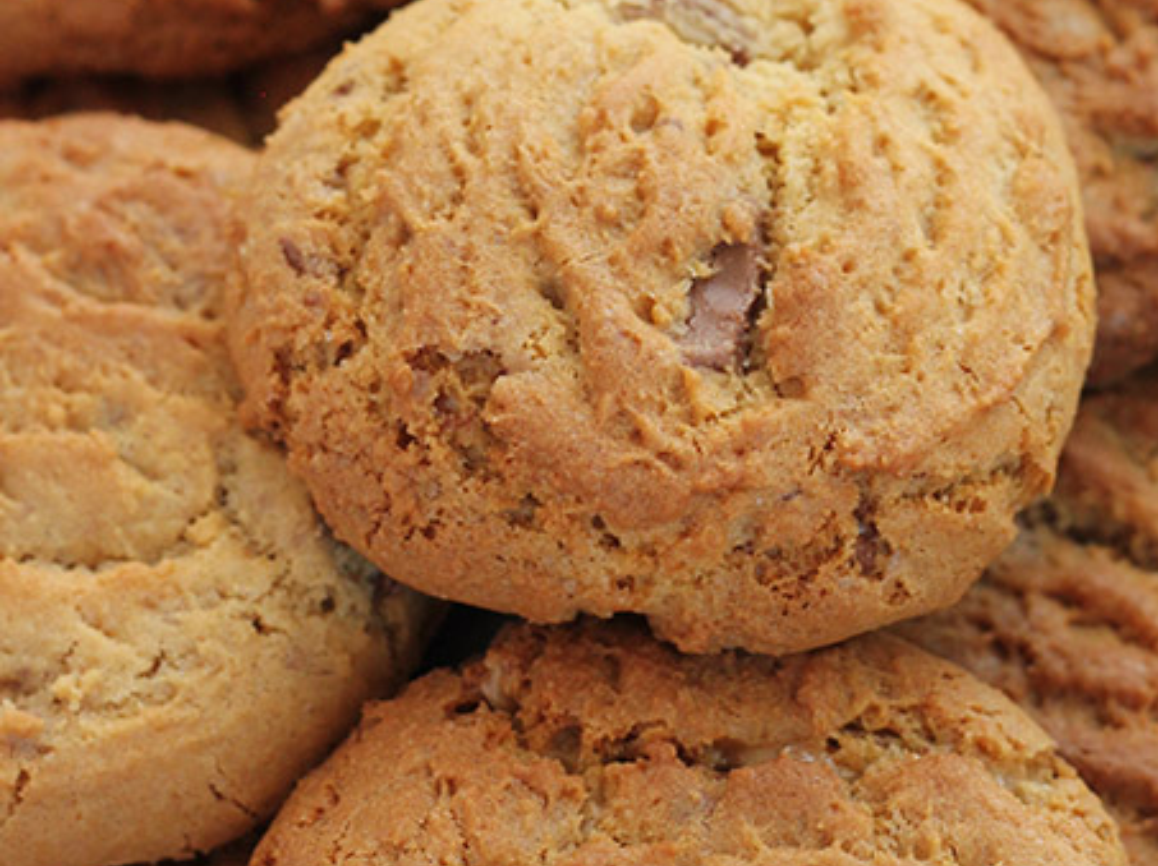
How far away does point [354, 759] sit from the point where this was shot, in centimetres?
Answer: 31.3cm
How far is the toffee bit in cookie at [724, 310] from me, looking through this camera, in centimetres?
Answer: 30.0cm
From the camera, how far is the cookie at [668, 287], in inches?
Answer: 11.8in
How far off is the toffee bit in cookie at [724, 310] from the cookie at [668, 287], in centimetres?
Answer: 0.5cm
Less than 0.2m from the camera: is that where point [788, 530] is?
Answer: no
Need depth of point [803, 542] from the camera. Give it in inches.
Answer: 11.7in
